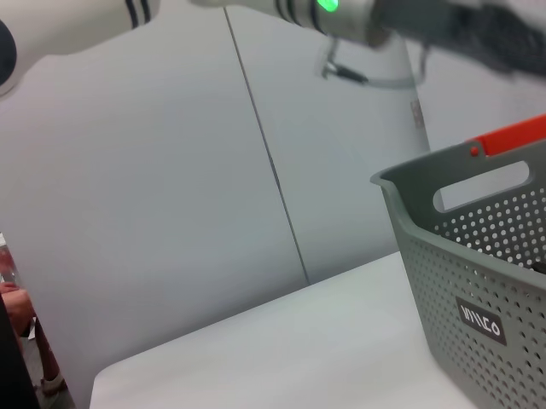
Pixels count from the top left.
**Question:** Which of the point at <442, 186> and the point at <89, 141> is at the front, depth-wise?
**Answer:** The point at <442, 186> is in front.

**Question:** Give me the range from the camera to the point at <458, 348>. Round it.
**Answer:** Depth: 43 centimetres.

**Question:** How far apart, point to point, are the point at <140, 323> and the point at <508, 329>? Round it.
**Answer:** That's roughly 60 centimetres.

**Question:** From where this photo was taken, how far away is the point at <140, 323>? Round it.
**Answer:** It's about 81 centimetres away.

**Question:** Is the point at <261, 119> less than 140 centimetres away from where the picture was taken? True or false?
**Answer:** true

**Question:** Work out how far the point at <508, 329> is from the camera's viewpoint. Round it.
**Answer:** The point at <508, 329> sits about 34 centimetres away.

